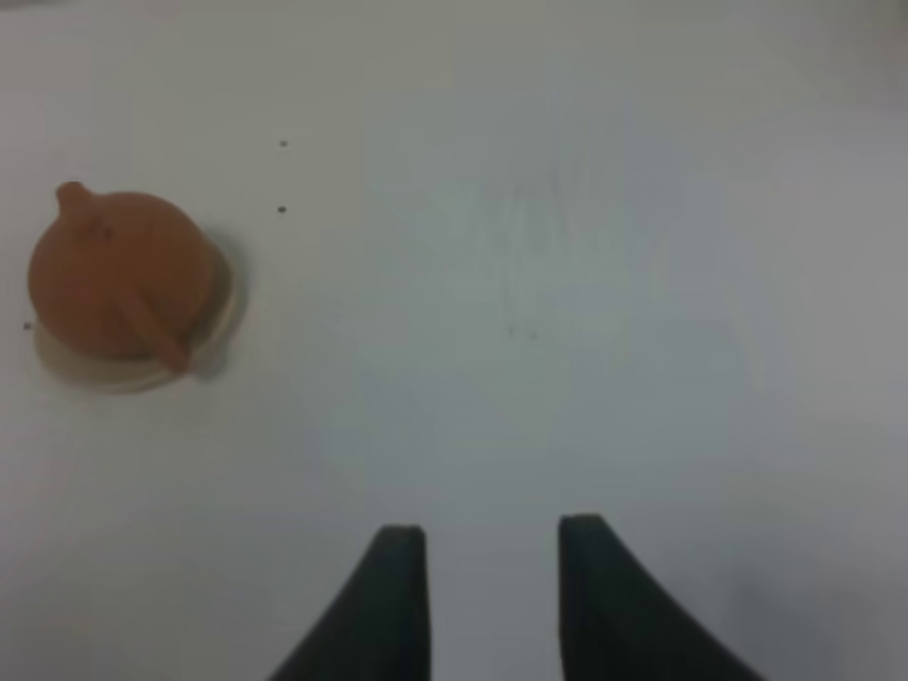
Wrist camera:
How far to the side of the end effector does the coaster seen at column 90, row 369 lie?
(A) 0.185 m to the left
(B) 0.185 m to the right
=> (A) 0.185 m to the left
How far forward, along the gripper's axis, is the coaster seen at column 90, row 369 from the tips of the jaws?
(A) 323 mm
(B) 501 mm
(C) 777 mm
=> (A) 323 mm
